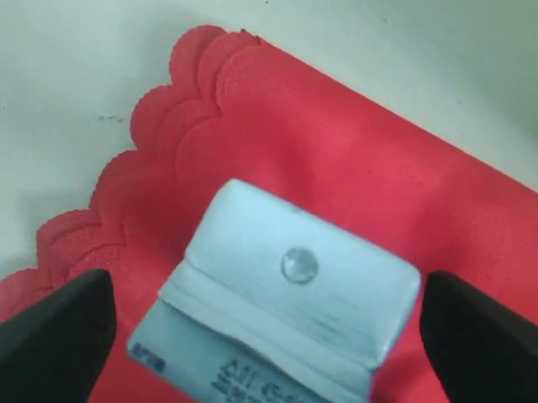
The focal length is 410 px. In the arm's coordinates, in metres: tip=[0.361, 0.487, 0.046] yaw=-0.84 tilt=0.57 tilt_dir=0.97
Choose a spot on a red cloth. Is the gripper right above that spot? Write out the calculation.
Red cloth: pixel (245, 112)
Where the gripper would land: (265, 294)
Gap right in the picture: about -0.017 m
Gap up in the picture: about 0.077 m
Picture right, in the arm's axes = (cos(yaw), sin(yaw)) = (cos(-0.84), sin(-0.84)) = (0.667, -0.745)
Picture up, in the arm's axes = (-sin(yaw), cos(yaw)) = (0.745, 0.667)
Move = gap right * picture right + gap up * picture up = -0.017 * (0.667, -0.745) + 0.077 * (0.745, 0.667) = (0.046, 0.064) m
Goal = tip + move = (0.361, 0.487) + (0.046, 0.064) = (0.407, 0.551) m
Length of the move = sqrt(0.046^2 + 0.064^2) = 0.079 m
Lined up (within 0.02 m)? 0.079 >= 0.02, so no
